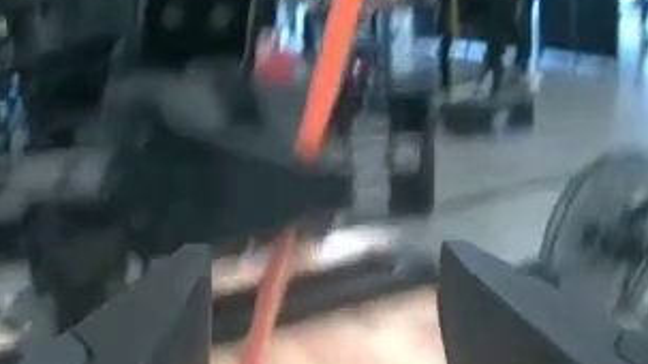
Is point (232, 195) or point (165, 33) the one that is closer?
point (232, 195)

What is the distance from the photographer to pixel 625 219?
2.090 metres

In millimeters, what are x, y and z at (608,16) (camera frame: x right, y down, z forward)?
(1976, -1162, 4960)

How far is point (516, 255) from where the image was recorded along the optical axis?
2.799 meters

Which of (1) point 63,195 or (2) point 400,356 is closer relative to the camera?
(1) point 63,195

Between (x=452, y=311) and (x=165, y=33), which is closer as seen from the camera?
(x=452, y=311)

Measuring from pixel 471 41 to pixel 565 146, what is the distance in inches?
46.43

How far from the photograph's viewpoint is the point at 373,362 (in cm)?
63.6

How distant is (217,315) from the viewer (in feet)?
2.293

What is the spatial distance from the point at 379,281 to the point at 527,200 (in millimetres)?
2732

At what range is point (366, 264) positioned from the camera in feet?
2.603

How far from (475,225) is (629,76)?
3019 millimetres

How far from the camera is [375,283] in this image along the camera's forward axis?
0.752 meters

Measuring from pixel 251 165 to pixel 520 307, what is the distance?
0.122 m

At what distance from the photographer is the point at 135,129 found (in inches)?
8.45

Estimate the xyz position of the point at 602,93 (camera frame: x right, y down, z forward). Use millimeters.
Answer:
(2025, -656, 5230)

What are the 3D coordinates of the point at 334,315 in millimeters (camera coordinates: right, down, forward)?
(9, 136, 719)

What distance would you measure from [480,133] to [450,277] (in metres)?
4.499

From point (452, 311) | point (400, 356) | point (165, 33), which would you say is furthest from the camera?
point (400, 356)

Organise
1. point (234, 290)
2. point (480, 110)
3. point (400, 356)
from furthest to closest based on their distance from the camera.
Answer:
point (480, 110)
point (234, 290)
point (400, 356)

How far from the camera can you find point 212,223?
208 millimetres

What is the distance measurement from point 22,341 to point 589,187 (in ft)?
5.644

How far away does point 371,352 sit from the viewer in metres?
0.655
